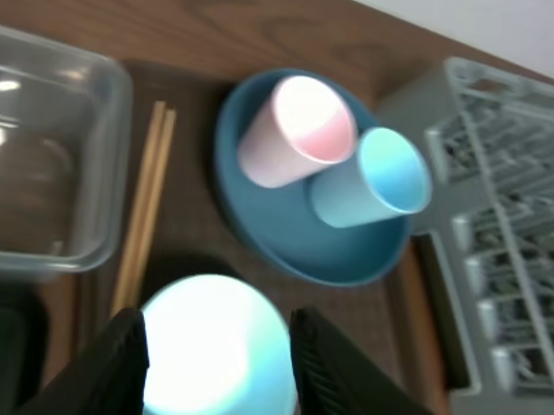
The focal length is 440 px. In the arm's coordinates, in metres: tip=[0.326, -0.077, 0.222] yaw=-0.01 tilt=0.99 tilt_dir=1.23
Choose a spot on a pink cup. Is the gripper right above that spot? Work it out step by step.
Pink cup: pixel (295, 108)
Going straight down, the gripper lands at: (54, 364)
Error right in the image ≈ 0.148 m
Error up in the image ≈ 0.198 m
Image right, in the arm's axes = (cos(yaw), sin(yaw)) = (cos(-0.01), sin(-0.01)) = (1.000, -0.010)
Image up, in the arm's axes = (-sin(yaw), cos(yaw)) = (0.010, 1.000)
Move = error right × image right + error up × image up = 0.148 × (1.000, -0.010) + 0.198 × (0.010, 1.000) = (0.150, 0.197) m
Goal = tip + move = (0.326, -0.077) + (0.150, 0.197) = (0.476, 0.120) m
Length of the move = √(0.150² + 0.197²) = 0.248 m
Lined up (within 0.02 m)? 0.248 ≥ 0.02, so no
